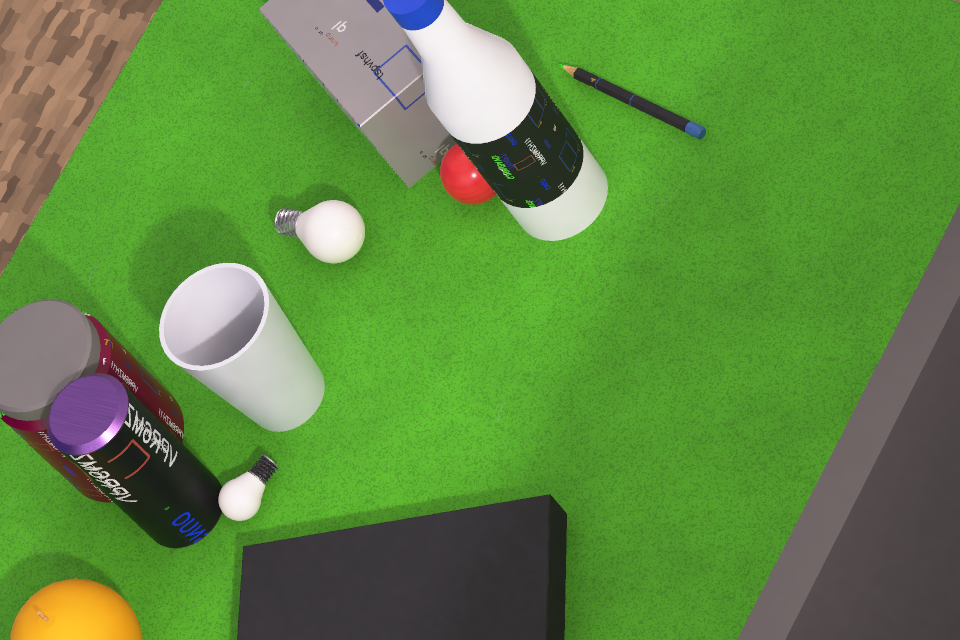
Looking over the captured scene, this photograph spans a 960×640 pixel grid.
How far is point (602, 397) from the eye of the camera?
2.293 m

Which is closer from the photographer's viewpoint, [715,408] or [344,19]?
[715,408]

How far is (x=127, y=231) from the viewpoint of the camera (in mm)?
2499

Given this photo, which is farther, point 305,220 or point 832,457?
point 305,220

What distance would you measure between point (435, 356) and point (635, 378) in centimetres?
13.5

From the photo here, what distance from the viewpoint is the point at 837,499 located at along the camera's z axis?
1.625m

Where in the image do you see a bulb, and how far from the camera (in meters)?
[325,229], 2.388 meters

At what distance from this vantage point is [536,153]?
7.512ft

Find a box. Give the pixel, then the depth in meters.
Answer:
[367,76], 2.382 meters

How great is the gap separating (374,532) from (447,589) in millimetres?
65

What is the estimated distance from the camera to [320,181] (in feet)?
8.058

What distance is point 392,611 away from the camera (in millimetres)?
2245

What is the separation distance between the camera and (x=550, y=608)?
87.01 inches

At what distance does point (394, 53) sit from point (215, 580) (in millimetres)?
337

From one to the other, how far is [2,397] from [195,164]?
261 millimetres

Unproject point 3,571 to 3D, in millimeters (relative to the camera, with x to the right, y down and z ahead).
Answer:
(-292, 154, 2407)

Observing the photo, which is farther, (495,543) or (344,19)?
(344,19)

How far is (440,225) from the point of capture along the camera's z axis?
94.55 inches

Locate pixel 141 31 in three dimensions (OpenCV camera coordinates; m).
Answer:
(-0.302, -0.258, 3.510)
